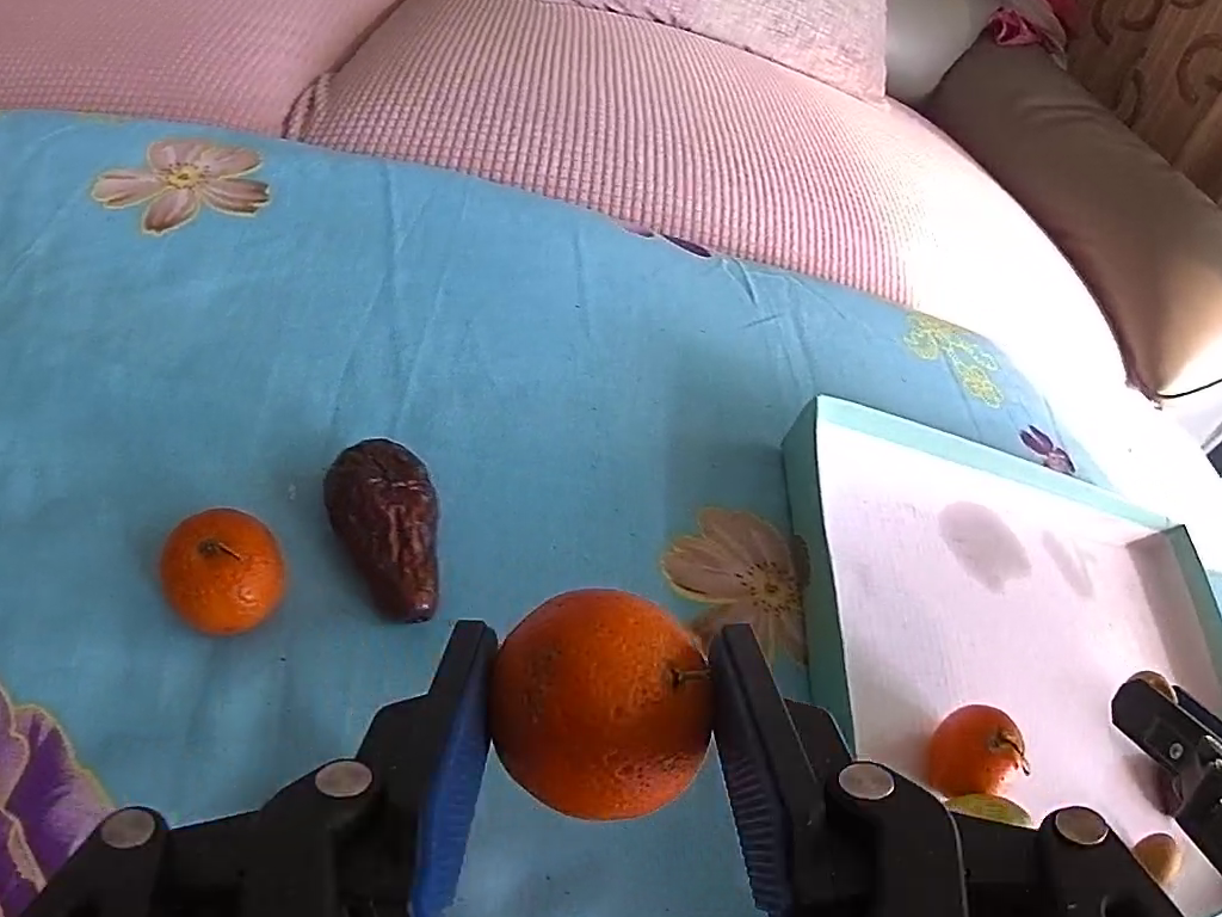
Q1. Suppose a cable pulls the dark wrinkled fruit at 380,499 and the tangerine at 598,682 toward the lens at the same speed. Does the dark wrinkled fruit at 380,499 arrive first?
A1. no

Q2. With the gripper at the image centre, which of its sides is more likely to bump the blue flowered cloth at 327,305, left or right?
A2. left

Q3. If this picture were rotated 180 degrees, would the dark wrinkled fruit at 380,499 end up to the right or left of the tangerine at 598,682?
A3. right

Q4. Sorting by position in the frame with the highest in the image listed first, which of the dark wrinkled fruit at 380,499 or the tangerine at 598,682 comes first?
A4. the dark wrinkled fruit

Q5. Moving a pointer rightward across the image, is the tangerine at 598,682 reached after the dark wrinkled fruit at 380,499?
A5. yes

